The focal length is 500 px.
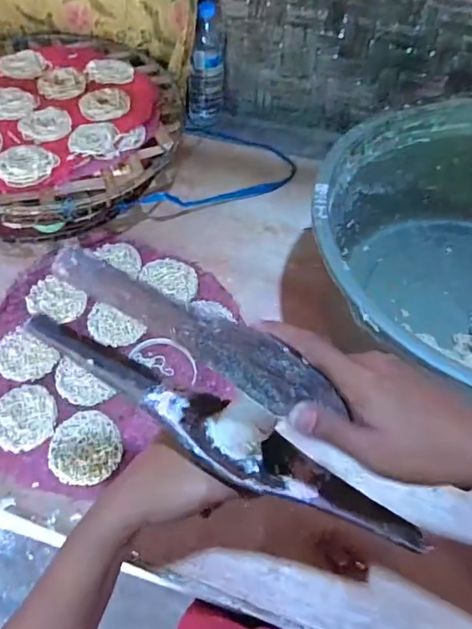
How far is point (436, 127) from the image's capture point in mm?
654

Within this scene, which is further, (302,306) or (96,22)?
(96,22)

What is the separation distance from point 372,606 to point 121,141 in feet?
2.043

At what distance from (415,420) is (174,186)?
1.858 ft

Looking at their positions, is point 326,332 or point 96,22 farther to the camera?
point 96,22

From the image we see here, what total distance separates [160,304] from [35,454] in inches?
13.06

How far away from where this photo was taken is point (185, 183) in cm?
75.9

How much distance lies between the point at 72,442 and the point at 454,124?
0.602 metres

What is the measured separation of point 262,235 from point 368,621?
0.490 meters

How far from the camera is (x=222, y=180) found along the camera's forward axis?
2.514ft

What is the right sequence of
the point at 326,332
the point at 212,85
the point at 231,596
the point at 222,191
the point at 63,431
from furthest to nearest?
the point at 212,85 → the point at 222,191 → the point at 326,332 → the point at 63,431 → the point at 231,596

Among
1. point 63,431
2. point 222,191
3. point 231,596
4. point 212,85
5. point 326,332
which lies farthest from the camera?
point 212,85

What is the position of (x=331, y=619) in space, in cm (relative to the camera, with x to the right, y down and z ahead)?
(8.1, 27.7, 46.5)

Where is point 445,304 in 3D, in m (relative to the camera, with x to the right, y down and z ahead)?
(0.259, -0.014, 0.669)

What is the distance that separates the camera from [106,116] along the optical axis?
0.702 meters

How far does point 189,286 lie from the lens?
26.03 inches

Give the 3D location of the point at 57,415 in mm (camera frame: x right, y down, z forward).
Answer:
(-210, 116, 553)

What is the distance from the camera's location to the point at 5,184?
616 millimetres

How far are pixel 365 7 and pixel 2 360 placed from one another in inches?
30.56

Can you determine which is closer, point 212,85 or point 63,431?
point 63,431

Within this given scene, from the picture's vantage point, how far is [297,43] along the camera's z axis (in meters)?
0.895

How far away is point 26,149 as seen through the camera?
65.3 centimetres

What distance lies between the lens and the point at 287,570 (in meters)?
0.483
